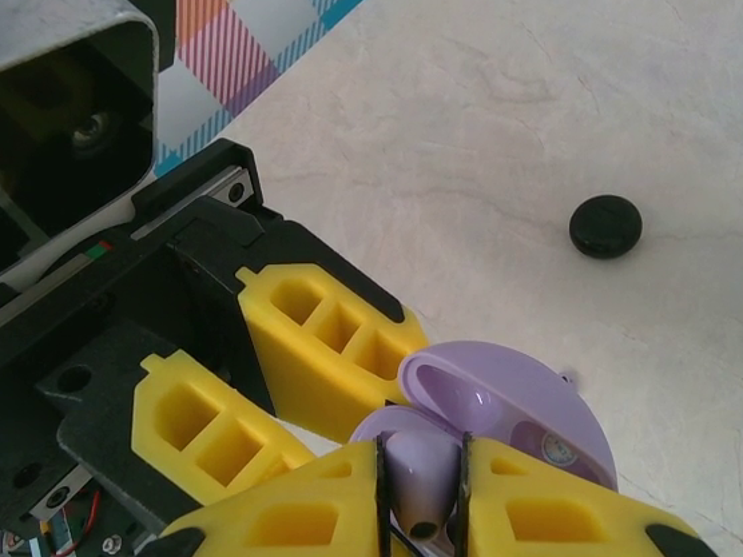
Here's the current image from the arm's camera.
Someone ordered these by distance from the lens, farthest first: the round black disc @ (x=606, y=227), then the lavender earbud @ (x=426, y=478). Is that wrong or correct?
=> correct
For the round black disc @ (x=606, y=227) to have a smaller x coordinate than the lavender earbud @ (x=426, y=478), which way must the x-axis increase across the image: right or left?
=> left
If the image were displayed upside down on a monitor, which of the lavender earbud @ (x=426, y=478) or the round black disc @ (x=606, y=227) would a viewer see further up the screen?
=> the lavender earbud
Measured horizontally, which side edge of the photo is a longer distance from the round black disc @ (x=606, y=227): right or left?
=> left
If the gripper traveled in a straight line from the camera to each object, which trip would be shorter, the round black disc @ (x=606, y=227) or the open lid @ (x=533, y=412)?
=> the open lid
